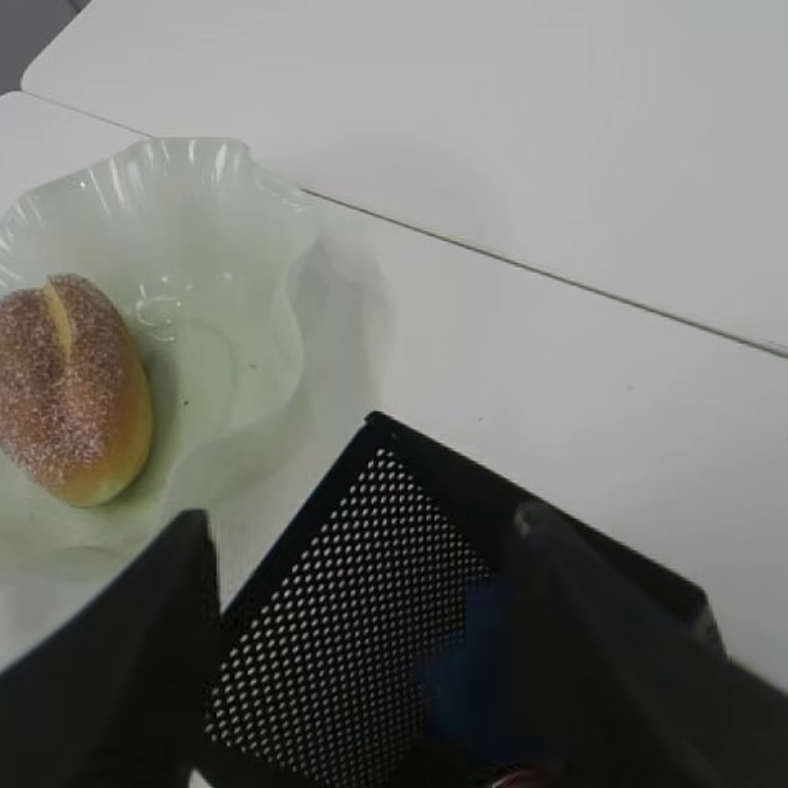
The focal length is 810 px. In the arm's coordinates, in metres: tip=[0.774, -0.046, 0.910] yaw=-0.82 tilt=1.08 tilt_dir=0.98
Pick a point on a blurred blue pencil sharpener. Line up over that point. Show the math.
Blurred blue pencil sharpener: pixel (484, 658)
Where the gripper would land: (543, 706)
Error right in the image ≈ -0.007 m
Error up in the image ≈ 0.007 m
Image right, in the arm's axes = (cos(yaw), sin(yaw)) = (cos(-0.82), sin(-0.82)) = (0.682, -0.731)
Image up, in the arm's axes = (-sin(yaw), cos(yaw)) = (0.731, 0.682)
Move = error right · image right + error up · image up = -0.007 · (0.682, -0.731) + 0.007 · (0.731, 0.682) = (0.000, 0.010) m
Target = tip + move = (0.774, -0.046) + (0.000, 0.010) = (0.774, -0.036) m
Length of the move = √(0.000² + 0.010²) = 0.010 m
Lined up before the move (within 0.02 m)? 0.010 < 0.02, so yes
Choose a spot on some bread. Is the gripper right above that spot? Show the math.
Bread: pixel (60, 387)
Where the gripper would land: (543, 706)
Error right in the image ≈ -0.155 m
Error up in the image ≈ 0.120 m
Image right, in the arm's axes = (cos(yaw), sin(yaw)) = (cos(-0.82), sin(-0.82)) = (0.682, -0.731)
Image up, in the arm's axes = (-sin(yaw), cos(yaw)) = (0.731, 0.682)
Move = error right · image right + error up · image up = -0.155 · (0.682, -0.731) + 0.120 · (0.731, 0.682) = (-0.018, 0.195) m
Target = tip + move = (0.774, -0.046) + (-0.018, 0.195) = (0.756, 0.149) m
Length of the move = √((-0.018)² + 0.195²) = 0.196 m
Lined up (within 0.02 m)? 0.196 ≥ 0.02, so no
